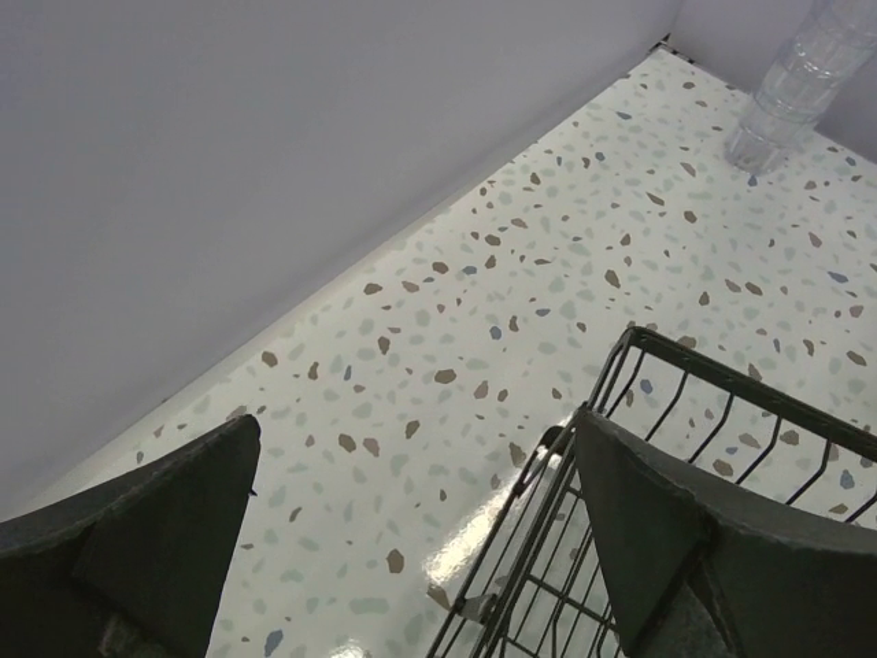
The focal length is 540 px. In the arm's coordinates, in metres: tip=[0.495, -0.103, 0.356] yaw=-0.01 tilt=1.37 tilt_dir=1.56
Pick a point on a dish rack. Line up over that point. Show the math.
Dish rack: pixel (530, 616)
Going straight down, the gripper lands at: (437, 569)
Gap right in the picture ≈ 0.074 m
Gap up in the picture ≈ -0.035 m
Picture right, in the arm's axes = (cos(yaw), sin(yaw)) = (cos(-0.01), sin(-0.01)) = (1.000, -0.010)
Picture up, in the arm's axes = (-sin(yaw), cos(yaw)) = (0.010, 1.000)
Move = gap right * picture right + gap up * picture up = 0.074 * (1.000, -0.010) + (-0.035) * (0.010, 1.000) = (0.074, -0.036) m
New position = tip + move = (0.495, -0.103) + (0.074, -0.036) = (0.569, -0.139) m
Distance to move = sqrt(0.074^2 + (-0.036)^2) = 0.082 m
Lined up to begin with (within 0.02 m)? 0.082 >= 0.02, so no
